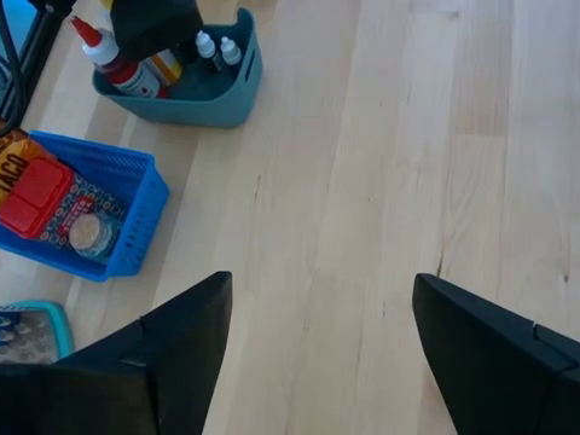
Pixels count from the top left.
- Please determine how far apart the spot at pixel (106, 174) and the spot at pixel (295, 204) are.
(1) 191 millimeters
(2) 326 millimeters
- 1
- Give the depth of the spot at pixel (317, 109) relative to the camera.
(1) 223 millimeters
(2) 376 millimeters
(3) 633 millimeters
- 2
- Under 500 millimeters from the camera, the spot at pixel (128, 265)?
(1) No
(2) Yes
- 2
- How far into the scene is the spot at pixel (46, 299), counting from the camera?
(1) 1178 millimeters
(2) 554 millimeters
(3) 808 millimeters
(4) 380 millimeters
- 4
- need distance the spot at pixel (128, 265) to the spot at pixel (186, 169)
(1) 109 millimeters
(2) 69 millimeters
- 1
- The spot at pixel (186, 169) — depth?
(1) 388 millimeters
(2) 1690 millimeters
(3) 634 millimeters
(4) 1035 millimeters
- 1
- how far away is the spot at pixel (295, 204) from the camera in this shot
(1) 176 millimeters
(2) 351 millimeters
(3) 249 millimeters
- 2
